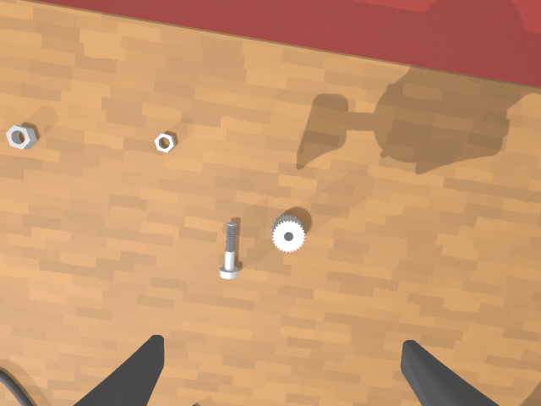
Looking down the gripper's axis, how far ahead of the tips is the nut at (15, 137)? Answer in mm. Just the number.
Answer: 165
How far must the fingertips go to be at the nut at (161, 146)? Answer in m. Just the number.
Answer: 0.196
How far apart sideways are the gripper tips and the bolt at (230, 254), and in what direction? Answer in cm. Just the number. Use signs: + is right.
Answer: -3.3
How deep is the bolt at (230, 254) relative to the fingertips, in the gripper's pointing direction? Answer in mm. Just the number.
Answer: 155
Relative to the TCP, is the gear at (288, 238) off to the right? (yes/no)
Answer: yes
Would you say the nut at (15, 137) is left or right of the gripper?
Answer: left
